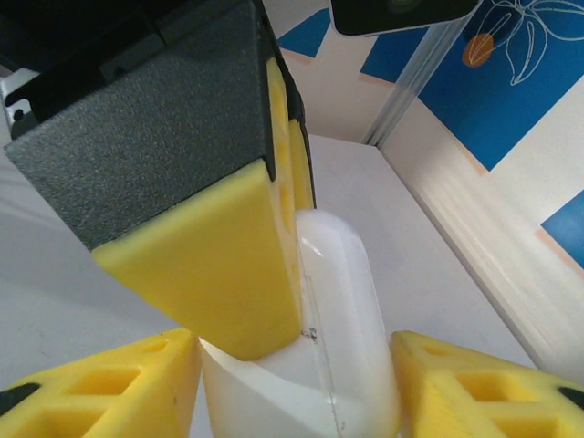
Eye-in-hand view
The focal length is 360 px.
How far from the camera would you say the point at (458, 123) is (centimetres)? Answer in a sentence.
The camera sees the point at (458, 123) at a depth of 68.3cm.

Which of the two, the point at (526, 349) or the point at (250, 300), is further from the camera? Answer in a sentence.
Between the point at (526, 349) and the point at (250, 300), the one lying at greater depth is the point at (526, 349).

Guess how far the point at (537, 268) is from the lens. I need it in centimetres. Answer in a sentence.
The scene depth at the point at (537, 268) is 54.7cm.

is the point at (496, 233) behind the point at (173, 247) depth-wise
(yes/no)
yes

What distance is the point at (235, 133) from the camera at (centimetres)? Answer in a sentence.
The scene depth at the point at (235, 133) is 6.0cm.

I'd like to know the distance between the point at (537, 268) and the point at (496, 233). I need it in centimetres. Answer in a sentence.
The real-world distance between the point at (537, 268) and the point at (496, 233) is approximately 8.5cm.

